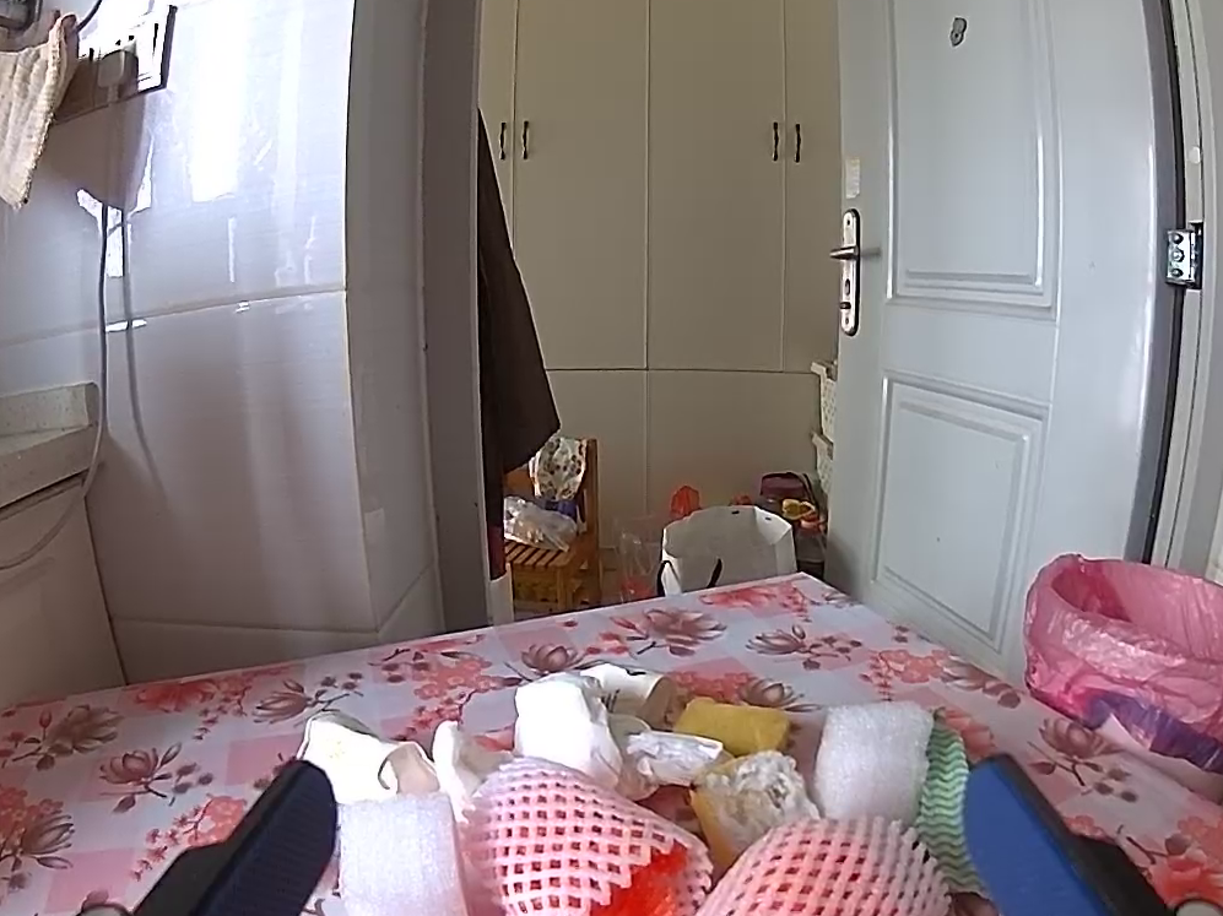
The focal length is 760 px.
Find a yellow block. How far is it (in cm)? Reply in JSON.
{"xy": [746, 728], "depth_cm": 45.6}
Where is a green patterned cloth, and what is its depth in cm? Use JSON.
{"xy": [936, 822], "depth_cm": 35.9}
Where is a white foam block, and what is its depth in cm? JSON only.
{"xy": [869, 767], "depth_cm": 36.4}
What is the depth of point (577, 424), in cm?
238.7
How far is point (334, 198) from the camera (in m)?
0.525
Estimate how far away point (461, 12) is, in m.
0.629
